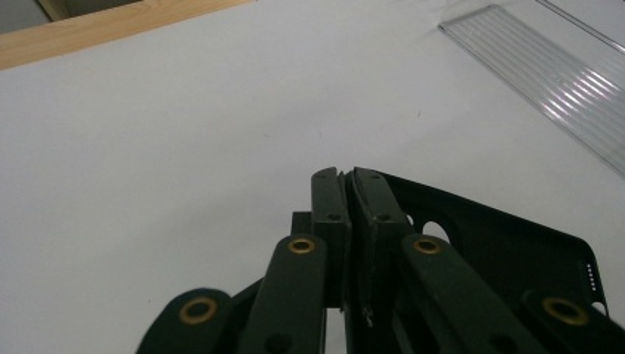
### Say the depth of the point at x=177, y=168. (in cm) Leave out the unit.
24.0

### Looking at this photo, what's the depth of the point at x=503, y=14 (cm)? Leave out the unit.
36.1

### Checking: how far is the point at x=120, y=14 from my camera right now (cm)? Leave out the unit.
37.2

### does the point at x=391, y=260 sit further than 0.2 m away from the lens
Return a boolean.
false

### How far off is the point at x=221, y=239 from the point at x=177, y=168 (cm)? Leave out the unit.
6.9

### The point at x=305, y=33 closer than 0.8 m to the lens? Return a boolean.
true

